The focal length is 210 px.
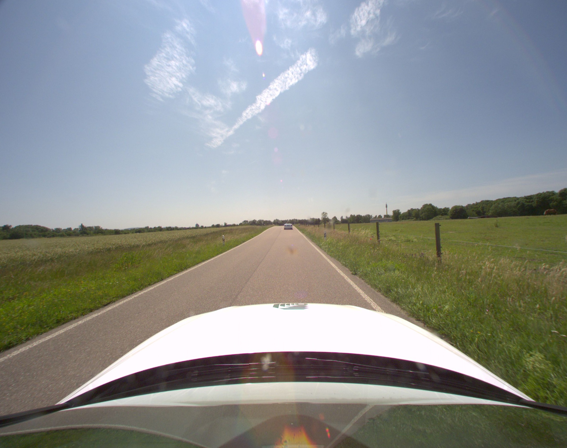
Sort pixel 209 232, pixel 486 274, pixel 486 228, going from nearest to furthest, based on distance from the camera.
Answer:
1. pixel 486 274
2. pixel 486 228
3. pixel 209 232

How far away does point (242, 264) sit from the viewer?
8.17 m

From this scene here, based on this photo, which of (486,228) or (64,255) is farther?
(486,228)

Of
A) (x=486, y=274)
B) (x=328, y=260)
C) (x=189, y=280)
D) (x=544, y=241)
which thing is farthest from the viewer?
(x=544, y=241)

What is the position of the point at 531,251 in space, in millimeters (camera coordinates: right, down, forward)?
(9168, 1081, 7966)

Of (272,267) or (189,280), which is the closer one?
(189,280)

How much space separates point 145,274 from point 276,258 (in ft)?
15.7

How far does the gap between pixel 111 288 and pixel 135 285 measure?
20.1 inches

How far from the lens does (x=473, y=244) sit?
10.8 meters

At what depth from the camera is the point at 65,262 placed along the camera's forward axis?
893 cm

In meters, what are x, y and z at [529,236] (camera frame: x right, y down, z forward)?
(14.24, 0.78, 12.50)

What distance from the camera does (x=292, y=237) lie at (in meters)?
21.5

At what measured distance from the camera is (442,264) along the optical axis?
603 centimetres

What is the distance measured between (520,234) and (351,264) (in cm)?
1423

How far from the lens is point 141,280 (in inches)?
238

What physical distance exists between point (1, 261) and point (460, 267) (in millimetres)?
17027

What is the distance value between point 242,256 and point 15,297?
6.88 metres

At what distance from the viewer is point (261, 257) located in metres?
9.55

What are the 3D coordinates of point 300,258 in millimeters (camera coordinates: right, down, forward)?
(535, 1492, 8923)

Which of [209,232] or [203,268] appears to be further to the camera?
[209,232]

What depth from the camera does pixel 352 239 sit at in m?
13.4

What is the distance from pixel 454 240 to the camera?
12.1 metres

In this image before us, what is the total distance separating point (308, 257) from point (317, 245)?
4936 millimetres
